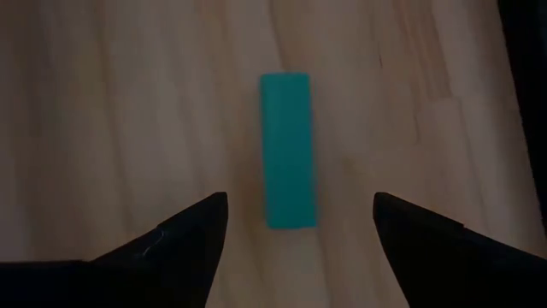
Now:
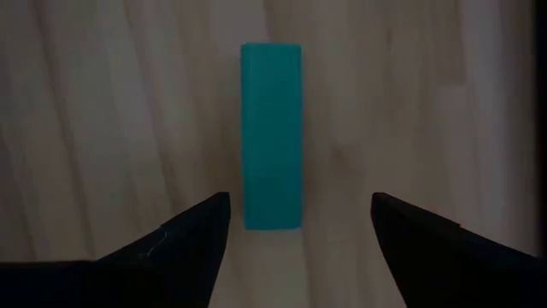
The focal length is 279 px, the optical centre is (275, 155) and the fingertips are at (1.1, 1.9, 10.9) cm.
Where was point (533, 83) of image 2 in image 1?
[517, 94]
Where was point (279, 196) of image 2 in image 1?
[295, 198]
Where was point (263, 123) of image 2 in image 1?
[280, 138]
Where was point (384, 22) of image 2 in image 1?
[376, 52]
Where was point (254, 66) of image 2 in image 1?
[271, 92]
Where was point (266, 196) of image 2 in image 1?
[283, 198]
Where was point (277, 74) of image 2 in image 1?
[290, 98]
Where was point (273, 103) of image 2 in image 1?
[288, 122]
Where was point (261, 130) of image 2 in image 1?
[278, 144]
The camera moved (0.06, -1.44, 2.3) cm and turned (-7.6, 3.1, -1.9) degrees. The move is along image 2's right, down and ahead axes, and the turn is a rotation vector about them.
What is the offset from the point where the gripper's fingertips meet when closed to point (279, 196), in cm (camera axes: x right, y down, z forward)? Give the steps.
Same point in image 1: (295, 198)
Lens distortion: small
With the camera's turn undone = (295, 198) rotated by (7.6, -3.1, 1.9) degrees = (279, 161)
Shift in y = 161 - 196 = -35 px
Pixels from centre = 161 - 155 = 6 px
Depth = (focal length × move down - pixels from centre × move ahead) / shift = (279 × (-1.44) - 6 × 2.3) / (-35) = (-401.76 - 13.8) / (-35) = -415.56 / (-35) = 11.9 cm
Right of the camera = (x - centre x) × depth / focal length = (279 - 275) × 11.9 / 279 = 0.2 cm
Down from the camera = (y - centre y) × depth / focal length = (196 - 155) × 11.9 / 279 = 1.7 cm
From the fingertips = (right, down, depth) - fingertips = (0.2, 1.7, 11.9) - (1.1, 1.9, 10.9) = (-0.9, -0.2, 1.0) cm
Is that point where the fingertips would close? maybe
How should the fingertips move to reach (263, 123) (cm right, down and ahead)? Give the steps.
Same point in image 1: (280, 138)
Lens distortion: small
With the camera's turn undone = (280, 138) rotated by (7.6, -3.1, 1.9) degrees = (266, 100)
Shift in y = 100 - 123 = -23 px
Pixels from centre = 100 - 155 = -55 px
Depth = (focal length × move down - pixels from centre × move ahead) / shift = (279 × (-1.44) - (-55) × 2.3) / (-23) = (-401.76 - (-126.5)) / (-23) = -275.26 / (-23) = 12.0 cm
Right of the camera = (x - centre x) × depth / focal length = (263 - 275) × 12.0 / 279 = -0.5 cm
Down from the camera = (y - centre y) × depth / focal length = (123 - 155) × 12.0 / 279 = -1.4 cm
From the fingertips = (right, down, depth) - fingertips = (-0.5, -1.4, 12.0) - (1.1, 1.9, 10.9) = (-1.6, -3.3, 1.1) cm
Is that point where the fingertips would close? no
